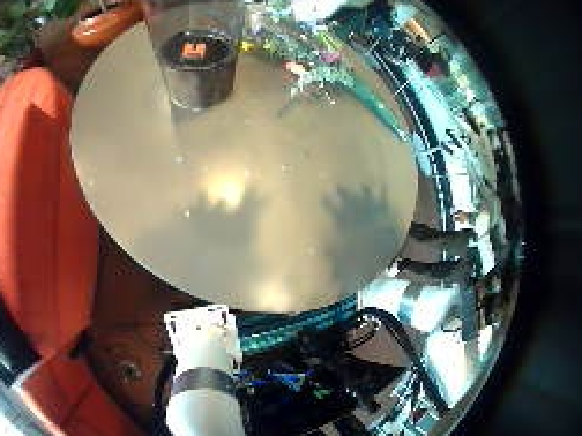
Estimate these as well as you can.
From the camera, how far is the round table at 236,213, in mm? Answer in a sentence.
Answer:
It's about 248 millimetres away.
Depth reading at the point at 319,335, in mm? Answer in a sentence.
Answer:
I'd estimate 394 millimetres.
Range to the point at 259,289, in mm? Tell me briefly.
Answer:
Depth: 257 millimetres.
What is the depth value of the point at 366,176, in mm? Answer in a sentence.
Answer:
The camera is 383 millimetres from the point at 366,176.
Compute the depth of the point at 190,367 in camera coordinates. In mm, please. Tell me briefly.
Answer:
158 millimetres from the camera.
